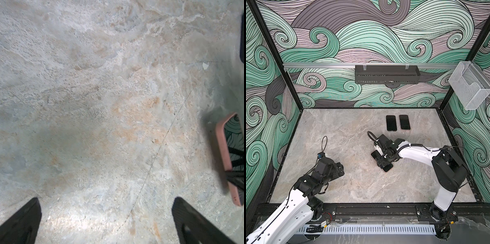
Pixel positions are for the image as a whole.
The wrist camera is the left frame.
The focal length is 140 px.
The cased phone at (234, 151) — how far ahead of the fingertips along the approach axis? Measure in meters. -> approximately 0.127 meters
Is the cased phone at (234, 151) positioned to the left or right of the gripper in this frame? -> right
